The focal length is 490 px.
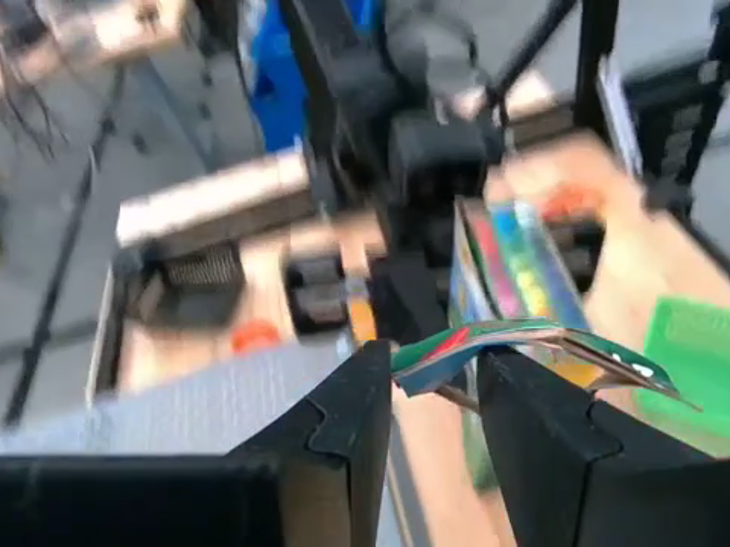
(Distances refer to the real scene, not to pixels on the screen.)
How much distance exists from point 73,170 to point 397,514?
286.8 cm

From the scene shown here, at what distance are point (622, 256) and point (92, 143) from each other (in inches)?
119.41

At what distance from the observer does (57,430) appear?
60.8 cm

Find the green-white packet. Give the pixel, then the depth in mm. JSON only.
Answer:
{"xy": [549, 341], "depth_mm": 109}

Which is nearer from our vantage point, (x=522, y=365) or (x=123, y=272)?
(x=522, y=365)

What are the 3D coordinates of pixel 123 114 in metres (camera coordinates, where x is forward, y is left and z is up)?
(2.991, 1.423, 0.942)

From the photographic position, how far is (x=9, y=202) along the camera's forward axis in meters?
2.644

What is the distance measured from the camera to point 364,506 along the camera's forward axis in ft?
0.233

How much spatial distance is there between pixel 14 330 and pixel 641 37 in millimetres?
3095

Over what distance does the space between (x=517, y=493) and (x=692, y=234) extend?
61.4cm

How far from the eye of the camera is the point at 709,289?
0.517 meters

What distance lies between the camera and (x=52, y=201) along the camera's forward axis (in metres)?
2.564

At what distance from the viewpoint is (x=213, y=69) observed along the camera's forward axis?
9.975ft

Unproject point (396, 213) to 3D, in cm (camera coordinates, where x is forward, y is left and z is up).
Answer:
(29.2, -1.9, 3.5)

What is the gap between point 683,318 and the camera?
0.469 meters

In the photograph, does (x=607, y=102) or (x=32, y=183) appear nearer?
(x=607, y=102)

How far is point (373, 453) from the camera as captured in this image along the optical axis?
0.254ft

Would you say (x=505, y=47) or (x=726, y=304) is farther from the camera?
(x=505, y=47)
